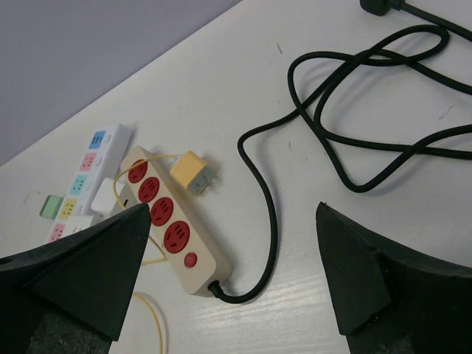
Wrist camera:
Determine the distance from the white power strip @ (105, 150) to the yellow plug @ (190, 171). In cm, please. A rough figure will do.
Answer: Around 20 centimetres
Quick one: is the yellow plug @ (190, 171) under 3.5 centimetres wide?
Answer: Nope
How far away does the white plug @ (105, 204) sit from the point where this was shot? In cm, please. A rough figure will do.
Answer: Around 41 centimetres
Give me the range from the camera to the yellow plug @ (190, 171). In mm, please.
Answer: Around 354 millimetres
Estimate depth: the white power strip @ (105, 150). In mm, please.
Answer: Around 471 millimetres
